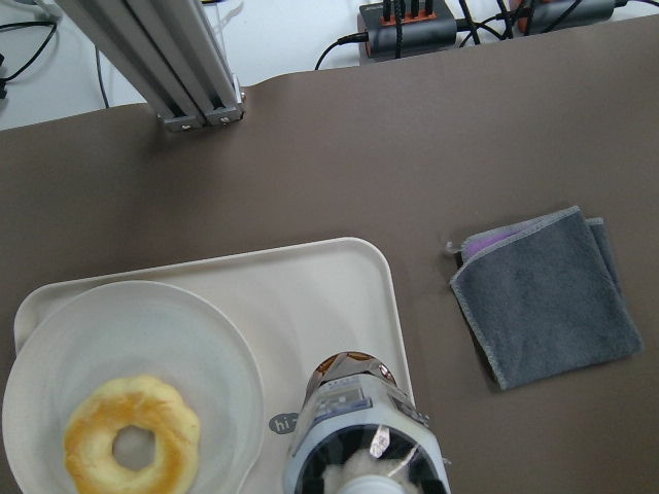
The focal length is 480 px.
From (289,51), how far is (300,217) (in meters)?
0.221

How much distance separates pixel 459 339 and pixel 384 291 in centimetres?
7.4

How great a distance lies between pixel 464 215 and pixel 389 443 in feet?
0.891

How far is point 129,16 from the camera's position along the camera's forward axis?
27.0 centimetres

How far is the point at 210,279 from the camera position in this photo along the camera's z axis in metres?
0.400

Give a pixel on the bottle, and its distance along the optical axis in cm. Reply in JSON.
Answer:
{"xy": [355, 416], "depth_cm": 18.8}

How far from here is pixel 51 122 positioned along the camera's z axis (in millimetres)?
415

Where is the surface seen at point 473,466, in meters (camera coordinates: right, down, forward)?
(0.115, 0.179, 0.386)

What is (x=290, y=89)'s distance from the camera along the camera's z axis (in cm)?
42.1

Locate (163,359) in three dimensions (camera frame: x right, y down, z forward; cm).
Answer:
(-13.7, 9.3, 39.0)

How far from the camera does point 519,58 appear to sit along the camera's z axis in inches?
16.80

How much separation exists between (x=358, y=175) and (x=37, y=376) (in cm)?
30.8

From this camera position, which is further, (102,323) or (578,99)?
(578,99)

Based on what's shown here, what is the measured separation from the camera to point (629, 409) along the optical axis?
39.2cm

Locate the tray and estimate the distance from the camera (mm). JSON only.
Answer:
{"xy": [340, 278], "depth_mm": 401}

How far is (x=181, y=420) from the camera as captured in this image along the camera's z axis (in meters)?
0.358

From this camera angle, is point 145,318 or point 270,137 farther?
point 270,137

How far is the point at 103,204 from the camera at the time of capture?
408mm

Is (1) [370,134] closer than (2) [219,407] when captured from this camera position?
No
